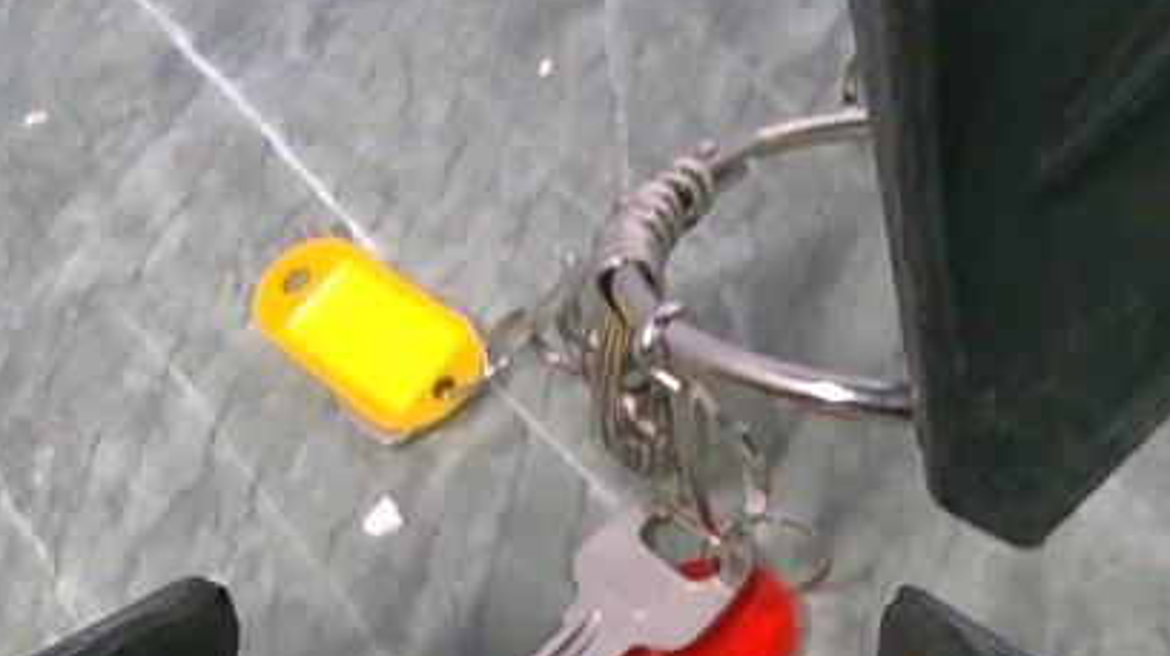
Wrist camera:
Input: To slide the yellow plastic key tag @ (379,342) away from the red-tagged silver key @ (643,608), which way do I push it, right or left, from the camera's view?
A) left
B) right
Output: A
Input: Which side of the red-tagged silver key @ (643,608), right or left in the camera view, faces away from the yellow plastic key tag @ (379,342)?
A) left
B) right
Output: B
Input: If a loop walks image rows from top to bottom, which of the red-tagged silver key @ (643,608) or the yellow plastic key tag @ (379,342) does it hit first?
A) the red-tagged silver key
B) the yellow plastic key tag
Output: B
